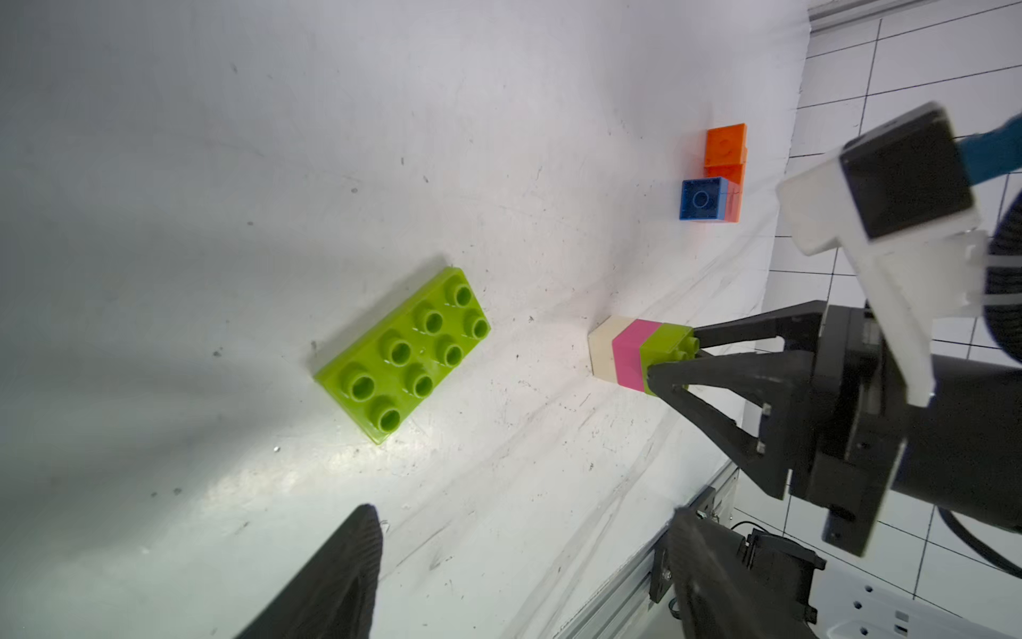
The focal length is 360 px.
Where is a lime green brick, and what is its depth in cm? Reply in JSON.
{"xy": [381, 378], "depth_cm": 12.7}
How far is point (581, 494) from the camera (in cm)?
26.7
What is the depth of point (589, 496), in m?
0.28
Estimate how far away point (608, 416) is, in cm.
28.0
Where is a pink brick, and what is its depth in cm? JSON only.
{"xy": [636, 334], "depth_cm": 22.7}
